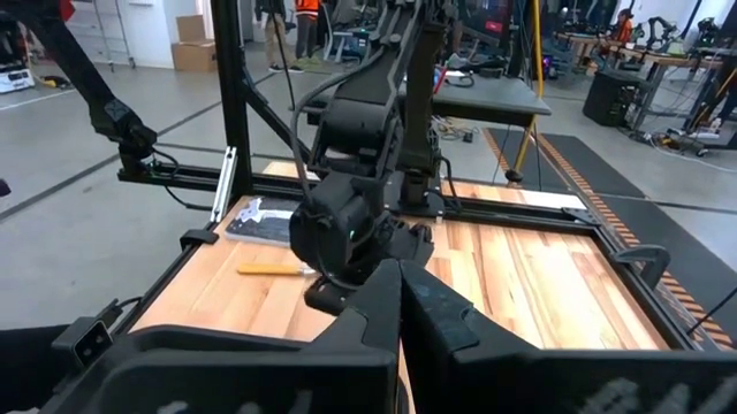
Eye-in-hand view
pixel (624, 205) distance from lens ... 2.74 m
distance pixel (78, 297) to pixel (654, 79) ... 5.43 m
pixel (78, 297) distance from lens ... 1.67 m
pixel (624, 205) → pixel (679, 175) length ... 1.06 m
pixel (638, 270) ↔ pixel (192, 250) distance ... 0.77 m
